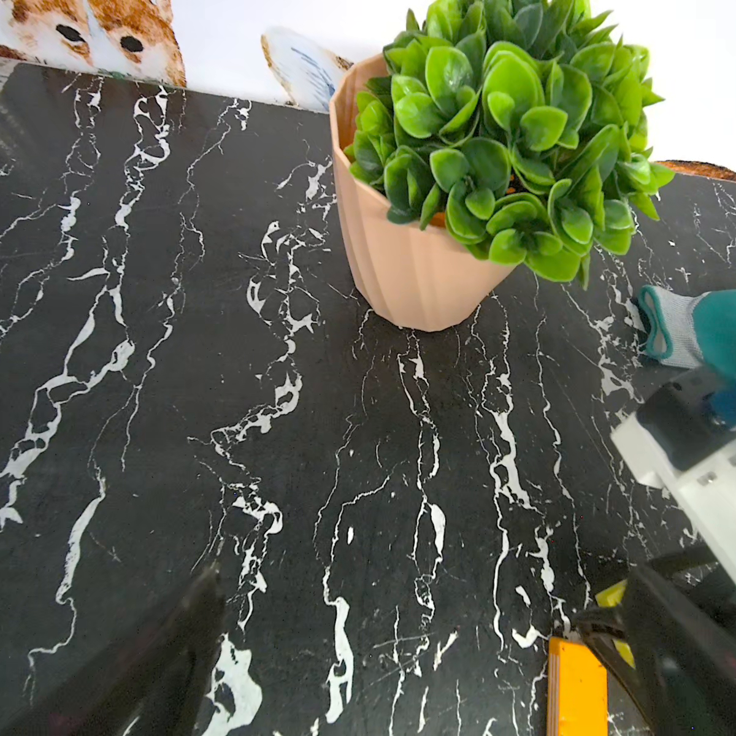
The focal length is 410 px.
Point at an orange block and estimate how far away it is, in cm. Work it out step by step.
Location: (577, 676)
Opposite edges: (548, 686), (606, 686)
Size in pixels = 606 - 548 = 58 px
Actual size ≈ 3.2 cm
Depth = focal length · actual size / size in pixels = 410 · 3.2 / 58 = 22.6 cm
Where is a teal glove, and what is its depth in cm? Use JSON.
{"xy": [708, 328], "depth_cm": 34.4}
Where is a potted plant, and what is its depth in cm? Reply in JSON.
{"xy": [491, 126], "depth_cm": 16.5}
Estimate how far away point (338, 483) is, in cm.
25.4
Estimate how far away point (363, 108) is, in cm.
19.6
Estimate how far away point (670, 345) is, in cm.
33.3
